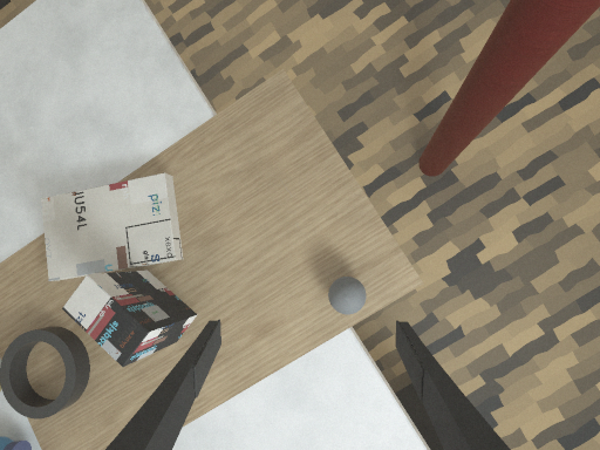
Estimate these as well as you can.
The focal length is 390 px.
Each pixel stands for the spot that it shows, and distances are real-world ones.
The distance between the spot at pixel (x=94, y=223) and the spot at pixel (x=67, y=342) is 14.5 centimeters.
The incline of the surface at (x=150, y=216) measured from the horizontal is 0°.
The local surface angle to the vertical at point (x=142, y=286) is 0°.
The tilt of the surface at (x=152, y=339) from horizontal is 90°.
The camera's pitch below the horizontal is 80°.
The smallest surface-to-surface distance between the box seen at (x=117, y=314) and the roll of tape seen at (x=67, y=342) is 8.1 centimeters.
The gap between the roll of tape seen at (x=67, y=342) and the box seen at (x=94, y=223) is 5.8 centimeters.
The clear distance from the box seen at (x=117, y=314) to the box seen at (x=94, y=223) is 0.6 centimeters.
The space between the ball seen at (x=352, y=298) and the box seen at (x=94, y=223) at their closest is 17.9 centimeters.
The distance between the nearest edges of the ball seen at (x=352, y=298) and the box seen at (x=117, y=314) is 15.8 centimeters.
